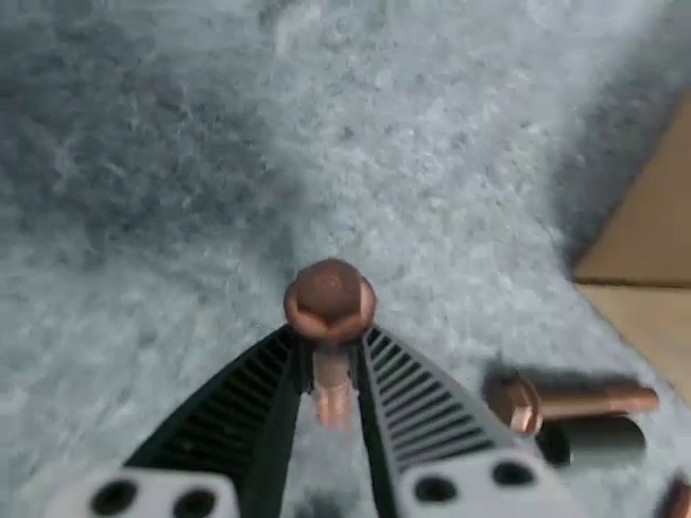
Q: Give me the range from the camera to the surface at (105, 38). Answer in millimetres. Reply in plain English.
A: It's about 149 millimetres away.
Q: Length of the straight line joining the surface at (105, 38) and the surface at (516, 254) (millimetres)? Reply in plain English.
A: They're about 156 millimetres apart.
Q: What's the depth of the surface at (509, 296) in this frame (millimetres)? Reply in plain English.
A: Looks like 181 millimetres.
